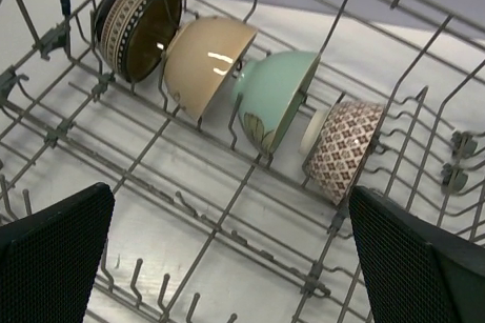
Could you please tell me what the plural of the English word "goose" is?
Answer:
Geese
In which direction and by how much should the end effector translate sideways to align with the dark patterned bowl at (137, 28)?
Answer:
102 mm left
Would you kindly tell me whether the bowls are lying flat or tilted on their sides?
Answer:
The bowls are tilted on their sides.
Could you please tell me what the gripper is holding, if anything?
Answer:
Nothing; it's empty.
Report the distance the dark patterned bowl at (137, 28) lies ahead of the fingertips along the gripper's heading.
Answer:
254 mm
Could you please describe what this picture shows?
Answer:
Several bowls of different colours and patterns sit in a row in a wire dish rack, with two dark gripper fingers at the lower edges of the view.
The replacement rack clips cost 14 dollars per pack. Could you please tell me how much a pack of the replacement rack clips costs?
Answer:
A pack of the replacement rack clips costs 14 dollars.
